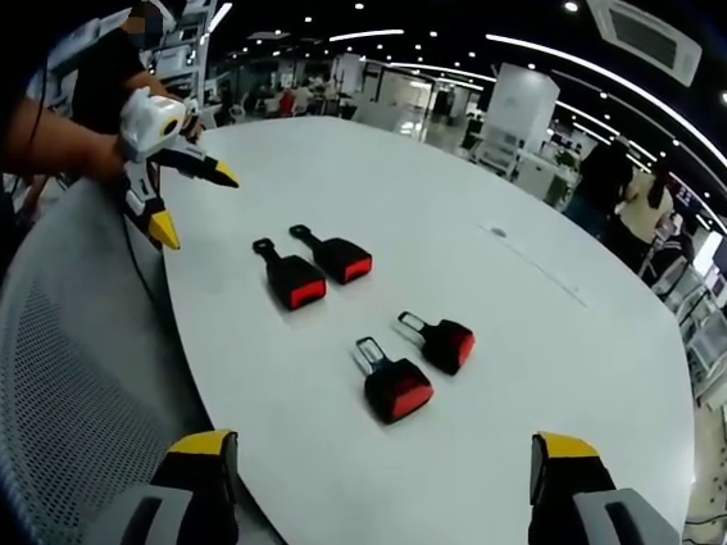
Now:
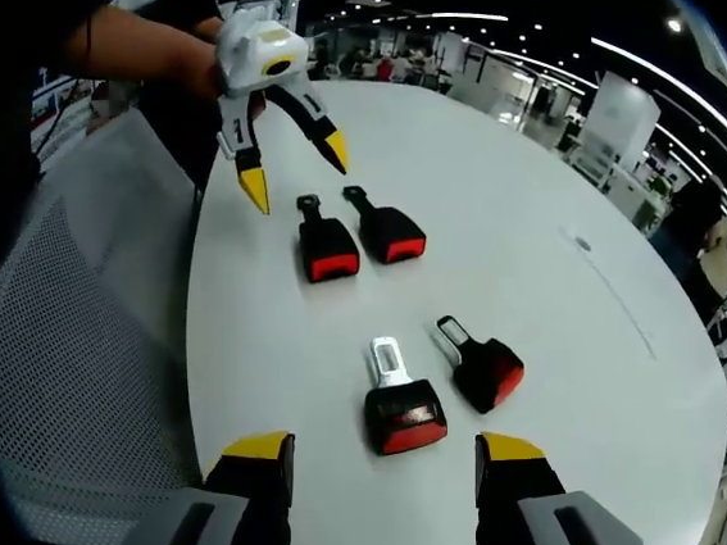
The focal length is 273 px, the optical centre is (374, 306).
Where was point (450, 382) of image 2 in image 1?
[421, 359]
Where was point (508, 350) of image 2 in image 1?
[457, 325]
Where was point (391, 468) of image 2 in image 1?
[400, 431]
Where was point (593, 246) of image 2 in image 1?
[508, 233]
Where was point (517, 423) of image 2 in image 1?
[482, 379]
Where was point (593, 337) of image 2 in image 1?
[524, 302]
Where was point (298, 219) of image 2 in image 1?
[260, 262]
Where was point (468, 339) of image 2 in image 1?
[424, 325]
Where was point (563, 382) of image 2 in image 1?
[508, 340]
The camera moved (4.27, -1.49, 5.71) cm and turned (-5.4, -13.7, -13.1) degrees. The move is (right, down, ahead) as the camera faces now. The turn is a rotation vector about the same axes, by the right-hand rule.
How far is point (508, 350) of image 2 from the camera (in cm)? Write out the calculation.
In image 1: (457, 325)
Lens distortion: too large to triangulate
Estimated depth: about 21.2 cm
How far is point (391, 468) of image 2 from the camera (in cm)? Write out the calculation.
In image 1: (400, 431)
Lens distortion: too large to triangulate
Estimated depth: about 17.3 cm
